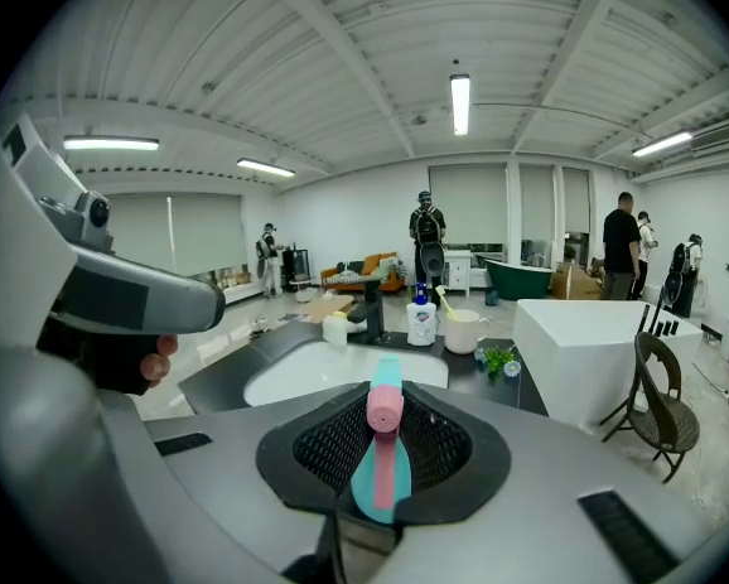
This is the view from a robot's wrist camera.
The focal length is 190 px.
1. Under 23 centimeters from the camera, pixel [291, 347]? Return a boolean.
False
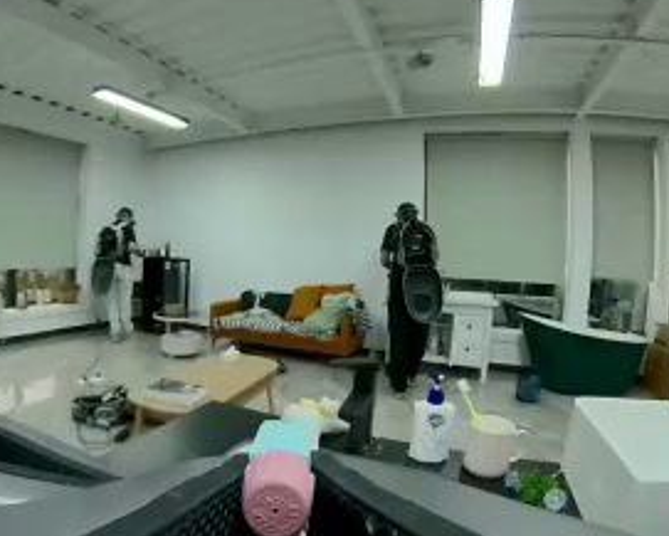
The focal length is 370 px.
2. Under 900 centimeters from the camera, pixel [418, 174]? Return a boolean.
True
